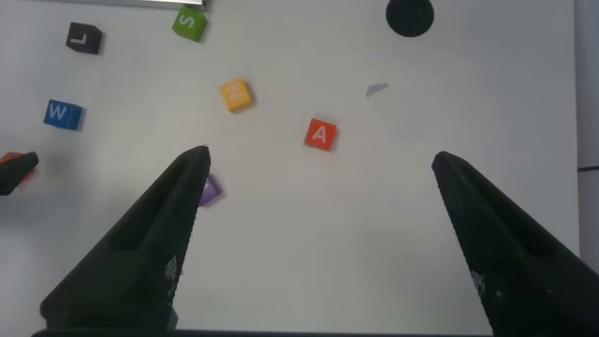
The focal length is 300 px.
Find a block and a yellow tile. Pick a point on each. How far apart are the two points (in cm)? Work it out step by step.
Block: pixel (84, 37), depth ≈ 35.2 cm
Yellow tile: pixel (236, 95), depth ≈ 34.7 cm
Gap in the image plane ≈ 19.2 cm
Depth gap = 35.2 - 34.7 = 0.5 cm
Straight-line distance = √(gap in the image plane² + depth gap²) = √(19.2² + 0.5²) = 19.2 cm
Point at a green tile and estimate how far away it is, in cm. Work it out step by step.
Position in the image: (190, 21)
Edges: (176, 17), (203, 29)
Size in pixels = √((203 - 176)² + (29 - 17)²) = 30 px
Actual size ≈ 3.3 cm
Distance from the camera = focal length × actual size / size in pixels = 300 × 3.3 / 30 = 33.0 cm
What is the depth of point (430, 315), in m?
0.345
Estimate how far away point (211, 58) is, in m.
0.366
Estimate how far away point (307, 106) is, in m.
0.362
